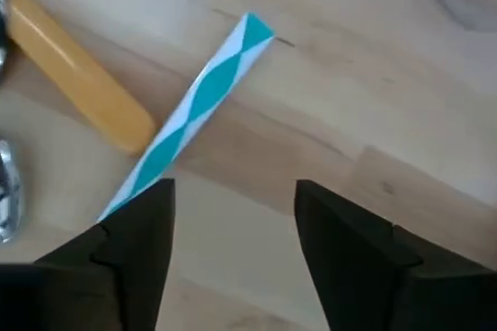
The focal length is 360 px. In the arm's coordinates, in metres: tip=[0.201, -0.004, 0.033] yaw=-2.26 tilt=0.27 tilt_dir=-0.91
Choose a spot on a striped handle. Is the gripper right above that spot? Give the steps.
Striped handle: at (188, 122)
Going straight down, the gripper lands at: (223, 168)
Gap right in the picture ≈ -0.014 m
Gap up in the picture ≈ 0.020 m
Picture right, in the arm's axes = (cos(yaw), sin(yaw)) = (cos(-2.26), sin(-2.26)) = (-0.636, -0.772)
Picture up, in the arm's axes = (-sin(yaw), cos(yaw)) = (0.772, -0.636)
Move = gap right * picture right + gap up * picture up = -0.014 * (-0.636, -0.772) + 0.020 * (0.772, -0.636) = (0.024, -0.002) m
New position = tip + move = (0.201, -0.004) + (0.024, -0.002) = (0.225, -0.006) m
Distance to move = sqrt(0.024^2 + (-0.002)^2) = 0.024 m
Lined up (within 0.02 m)? 0.024 >= 0.02, so no
